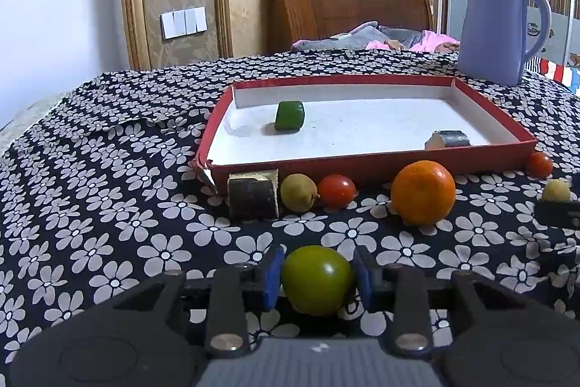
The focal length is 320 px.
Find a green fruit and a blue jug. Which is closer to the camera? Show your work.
Green fruit: pixel (316, 278), depth ≈ 12.3 cm
Blue jug: pixel (493, 54), depth ≈ 54.0 cm
Depths: 12.3 < 54.0
Answer: green fruit
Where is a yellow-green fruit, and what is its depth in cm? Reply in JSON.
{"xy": [557, 190], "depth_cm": 20.4}
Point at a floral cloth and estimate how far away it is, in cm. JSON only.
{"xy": [100, 205], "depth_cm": 22.9}
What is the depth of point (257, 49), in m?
1.255
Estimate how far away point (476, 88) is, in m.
0.514
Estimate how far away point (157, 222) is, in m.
0.204
